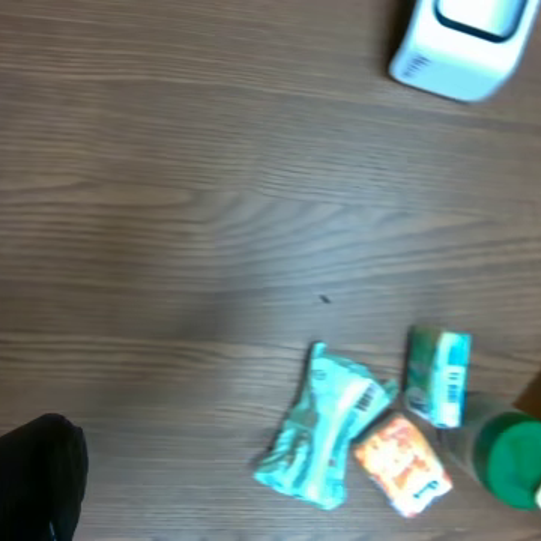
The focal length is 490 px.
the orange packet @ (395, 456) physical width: 2.1 inches
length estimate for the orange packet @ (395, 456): 3.1 inches
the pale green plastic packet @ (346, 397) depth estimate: 15.4 inches
